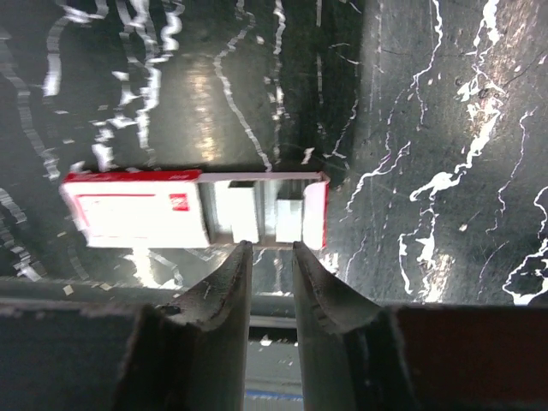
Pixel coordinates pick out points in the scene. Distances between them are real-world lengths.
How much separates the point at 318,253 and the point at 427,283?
2.55 inches

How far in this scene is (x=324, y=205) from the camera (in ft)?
0.507

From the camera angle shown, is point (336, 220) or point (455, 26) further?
point (336, 220)

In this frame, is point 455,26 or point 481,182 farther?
point 481,182

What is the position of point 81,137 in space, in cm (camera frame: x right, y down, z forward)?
(-9.4, -3.4, 16.0)

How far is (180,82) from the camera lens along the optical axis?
14.2cm

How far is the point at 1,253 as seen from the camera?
20.6 cm

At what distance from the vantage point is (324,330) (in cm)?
7.4

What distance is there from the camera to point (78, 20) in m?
0.133

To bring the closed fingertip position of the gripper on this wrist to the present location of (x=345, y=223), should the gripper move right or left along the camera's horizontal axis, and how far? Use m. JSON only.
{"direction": "right", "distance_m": 0.037}

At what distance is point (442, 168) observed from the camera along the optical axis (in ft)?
0.496

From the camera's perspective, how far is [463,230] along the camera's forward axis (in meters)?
0.167

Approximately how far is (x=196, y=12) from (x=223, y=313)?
11.4 centimetres

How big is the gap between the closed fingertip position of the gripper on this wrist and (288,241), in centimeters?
2.3

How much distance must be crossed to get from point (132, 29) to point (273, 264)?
0.131 m

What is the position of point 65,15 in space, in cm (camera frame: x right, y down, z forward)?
(-8.4, -7.7, 13.2)

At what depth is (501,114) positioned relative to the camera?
0.137 m

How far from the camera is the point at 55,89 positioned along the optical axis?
148 millimetres

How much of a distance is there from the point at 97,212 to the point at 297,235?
0.333 ft

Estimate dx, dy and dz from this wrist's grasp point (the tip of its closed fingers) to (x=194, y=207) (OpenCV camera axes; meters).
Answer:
(-0.038, -0.020, 0.012)

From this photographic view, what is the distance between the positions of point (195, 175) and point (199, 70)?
0.152ft

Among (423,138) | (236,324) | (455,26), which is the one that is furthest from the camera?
(423,138)

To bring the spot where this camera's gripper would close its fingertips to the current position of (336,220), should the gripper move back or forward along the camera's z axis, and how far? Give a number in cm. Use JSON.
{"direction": "forward", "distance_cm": 2.2}

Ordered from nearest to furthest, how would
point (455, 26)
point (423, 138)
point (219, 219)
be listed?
point (455, 26)
point (423, 138)
point (219, 219)

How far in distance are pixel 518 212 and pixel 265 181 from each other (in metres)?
0.122

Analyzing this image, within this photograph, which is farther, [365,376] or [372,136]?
[372,136]

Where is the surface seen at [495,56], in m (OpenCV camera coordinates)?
(0.083, -0.058, 0.126)
